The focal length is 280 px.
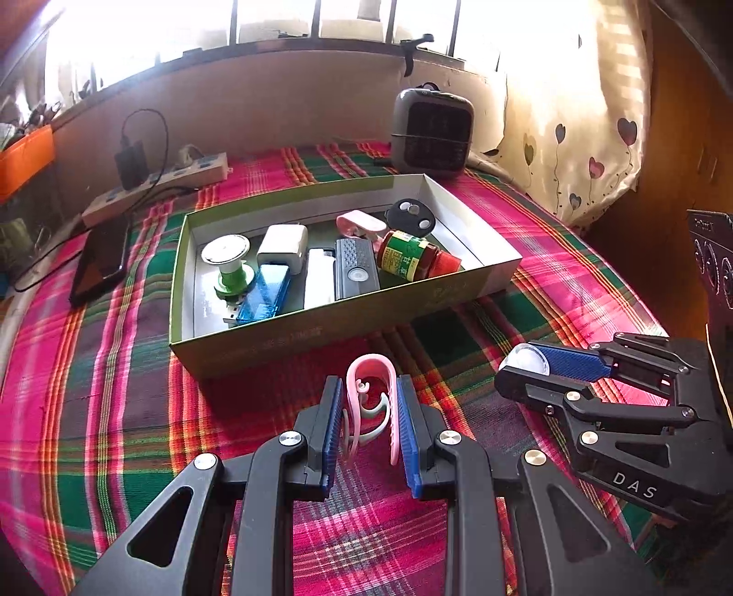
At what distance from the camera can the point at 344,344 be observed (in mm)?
169

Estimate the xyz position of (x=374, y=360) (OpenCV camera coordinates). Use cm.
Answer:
(0.4, 2.1, 12.1)

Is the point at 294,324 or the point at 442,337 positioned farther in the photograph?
the point at 442,337

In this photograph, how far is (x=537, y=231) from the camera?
30.5 cm

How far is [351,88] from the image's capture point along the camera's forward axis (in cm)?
39.2

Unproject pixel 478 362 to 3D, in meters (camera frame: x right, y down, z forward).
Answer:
(0.071, 0.032, 0.167)

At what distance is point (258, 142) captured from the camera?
41.0 cm

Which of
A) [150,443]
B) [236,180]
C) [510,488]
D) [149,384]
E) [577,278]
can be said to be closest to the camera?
[510,488]

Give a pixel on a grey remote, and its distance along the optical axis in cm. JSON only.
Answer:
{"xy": [355, 272], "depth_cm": 17.6}

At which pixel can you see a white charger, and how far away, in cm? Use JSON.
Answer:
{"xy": [283, 245], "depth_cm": 19.4}

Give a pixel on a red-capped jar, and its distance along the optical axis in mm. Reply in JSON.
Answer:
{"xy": [414, 258], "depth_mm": 186}

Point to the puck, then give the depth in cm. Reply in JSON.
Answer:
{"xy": [525, 358], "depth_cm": 14.0}

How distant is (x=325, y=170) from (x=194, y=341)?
0.329 meters

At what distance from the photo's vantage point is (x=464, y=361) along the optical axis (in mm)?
167

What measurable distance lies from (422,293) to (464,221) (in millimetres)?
118

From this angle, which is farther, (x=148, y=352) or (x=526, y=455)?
(x=148, y=352)

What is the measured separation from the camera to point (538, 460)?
61mm

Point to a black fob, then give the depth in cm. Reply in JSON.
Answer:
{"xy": [409, 214], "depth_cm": 24.1}

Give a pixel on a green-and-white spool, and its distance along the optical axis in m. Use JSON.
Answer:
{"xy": [228, 266], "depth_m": 0.170}

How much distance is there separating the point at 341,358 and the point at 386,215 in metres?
0.148

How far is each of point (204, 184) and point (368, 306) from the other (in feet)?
1.101

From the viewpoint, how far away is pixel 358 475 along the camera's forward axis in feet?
0.389

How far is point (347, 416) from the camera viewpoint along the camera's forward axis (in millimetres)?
110
